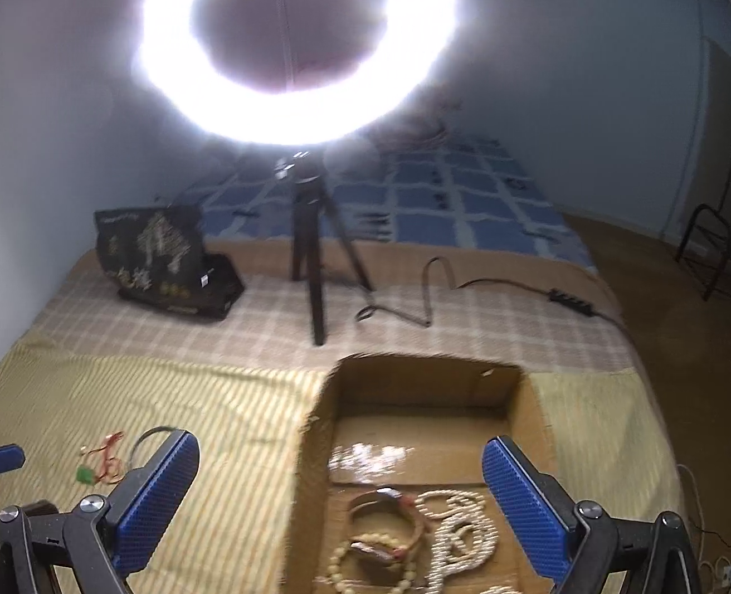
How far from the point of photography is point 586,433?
10.61 inches

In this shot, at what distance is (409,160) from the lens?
3.143 feet

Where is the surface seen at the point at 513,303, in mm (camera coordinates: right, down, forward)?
(198, 5, 429)

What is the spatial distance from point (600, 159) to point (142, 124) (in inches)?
73.11

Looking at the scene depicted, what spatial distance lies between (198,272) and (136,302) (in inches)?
6.58

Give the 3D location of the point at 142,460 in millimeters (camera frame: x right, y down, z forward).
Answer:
(-213, 153, 250)

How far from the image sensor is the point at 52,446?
23.9 centimetres

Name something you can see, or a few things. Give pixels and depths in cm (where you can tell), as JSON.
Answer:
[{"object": "brown band", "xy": [385, 503]}, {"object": "bead bracelet", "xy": [371, 572]}, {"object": "pearl necklace", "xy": [444, 560]}, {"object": "box", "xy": [424, 377], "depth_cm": 28.3}, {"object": "red cord", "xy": [108, 461]}]

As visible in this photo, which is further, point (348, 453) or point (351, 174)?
point (351, 174)

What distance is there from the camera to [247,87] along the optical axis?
0.854 feet

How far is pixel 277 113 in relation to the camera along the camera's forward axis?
27.5cm

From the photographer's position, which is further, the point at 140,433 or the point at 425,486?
the point at 140,433

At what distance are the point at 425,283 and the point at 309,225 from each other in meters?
0.19

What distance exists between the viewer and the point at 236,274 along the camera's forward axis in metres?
0.43

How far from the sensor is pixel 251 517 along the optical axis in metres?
0.22

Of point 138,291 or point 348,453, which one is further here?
point 138,291

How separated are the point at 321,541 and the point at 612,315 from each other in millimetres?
480

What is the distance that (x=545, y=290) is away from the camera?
0.45 m
